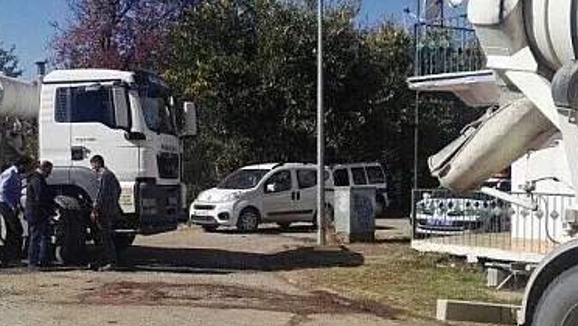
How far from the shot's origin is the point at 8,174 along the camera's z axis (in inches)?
548

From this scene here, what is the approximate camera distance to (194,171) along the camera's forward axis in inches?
1203

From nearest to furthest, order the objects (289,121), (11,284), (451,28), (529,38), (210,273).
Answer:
(529,38)
(11,284)
(210,273)
(451,28)
(289,121)

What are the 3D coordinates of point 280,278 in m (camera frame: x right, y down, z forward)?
(-0.13, 1.77, 13.76)

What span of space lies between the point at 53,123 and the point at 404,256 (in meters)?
6.77

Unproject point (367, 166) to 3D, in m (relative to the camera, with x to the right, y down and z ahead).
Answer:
(2.26, 0.12, 26.43)

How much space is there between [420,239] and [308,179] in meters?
8.45

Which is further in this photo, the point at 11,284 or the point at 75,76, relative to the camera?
the point at 75,76

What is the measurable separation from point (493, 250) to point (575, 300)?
22.5 ft

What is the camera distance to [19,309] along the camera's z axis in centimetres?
988

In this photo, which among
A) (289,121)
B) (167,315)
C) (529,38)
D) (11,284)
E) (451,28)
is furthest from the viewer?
(289,121)

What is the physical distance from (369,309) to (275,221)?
12246 millimetres

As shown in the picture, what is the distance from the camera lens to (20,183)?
14025 millimetres

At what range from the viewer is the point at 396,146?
3124 centimetres

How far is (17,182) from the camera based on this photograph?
45.9 feet

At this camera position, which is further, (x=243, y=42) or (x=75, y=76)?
(x=243, y=42)

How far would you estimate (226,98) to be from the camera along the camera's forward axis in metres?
28.5

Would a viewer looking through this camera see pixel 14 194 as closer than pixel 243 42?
Yes

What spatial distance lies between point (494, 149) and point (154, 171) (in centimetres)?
771

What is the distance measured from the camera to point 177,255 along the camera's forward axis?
54.8 ft

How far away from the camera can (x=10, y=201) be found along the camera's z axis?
1396 cm

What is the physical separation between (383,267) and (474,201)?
2.83 metres

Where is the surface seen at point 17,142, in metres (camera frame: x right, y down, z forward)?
(-4.76, -0.37, 15.54)
